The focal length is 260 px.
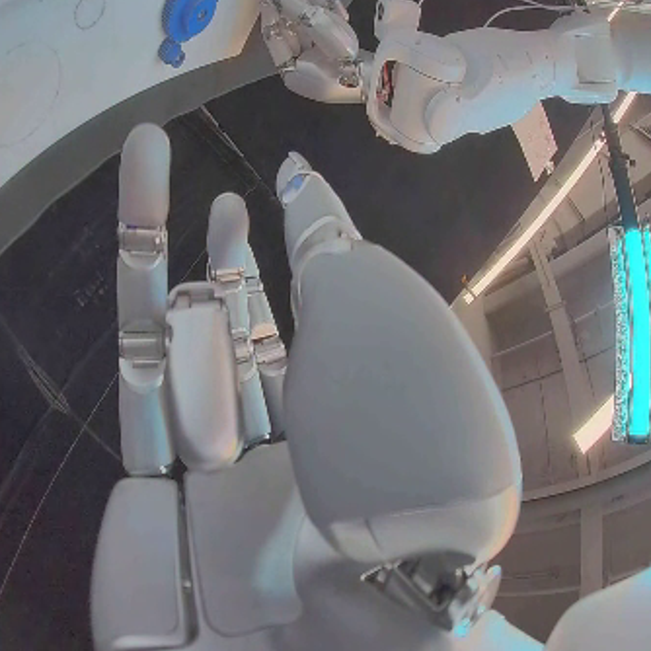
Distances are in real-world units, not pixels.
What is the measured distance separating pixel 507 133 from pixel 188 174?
1277mm

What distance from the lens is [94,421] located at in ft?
1.610

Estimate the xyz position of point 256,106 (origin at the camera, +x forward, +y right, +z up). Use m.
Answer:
(0.838, -0.267, 0.666)

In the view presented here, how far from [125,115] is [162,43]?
7.3 centimetres

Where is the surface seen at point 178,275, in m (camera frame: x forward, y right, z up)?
(0.705, -0.439, 0.109)

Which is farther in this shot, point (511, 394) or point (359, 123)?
point (511, 394)

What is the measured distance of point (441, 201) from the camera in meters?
1.001

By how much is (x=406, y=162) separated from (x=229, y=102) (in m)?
0.735

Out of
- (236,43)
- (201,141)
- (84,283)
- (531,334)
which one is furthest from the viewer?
(531,334)

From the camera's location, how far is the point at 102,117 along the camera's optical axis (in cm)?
15.6

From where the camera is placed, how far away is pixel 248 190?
0.936 m

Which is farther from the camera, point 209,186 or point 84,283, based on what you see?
point 209,186

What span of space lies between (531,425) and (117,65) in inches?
133.44

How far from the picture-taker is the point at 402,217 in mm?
1033

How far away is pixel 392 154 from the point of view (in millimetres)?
924

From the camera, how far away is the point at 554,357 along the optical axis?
2.248 metres

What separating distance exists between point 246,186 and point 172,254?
1.303ft

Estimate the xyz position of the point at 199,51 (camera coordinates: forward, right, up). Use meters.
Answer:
(0.213, -0.147, 0.249)

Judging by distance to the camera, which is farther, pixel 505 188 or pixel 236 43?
pixel 505 188

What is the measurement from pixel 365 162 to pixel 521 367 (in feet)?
9.248

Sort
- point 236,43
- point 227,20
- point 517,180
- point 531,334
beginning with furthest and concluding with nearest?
point 531,334 → point 517,180 → point 236,43 → point 227,20

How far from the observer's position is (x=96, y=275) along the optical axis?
51.4 centimetres

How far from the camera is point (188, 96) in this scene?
0.266 m
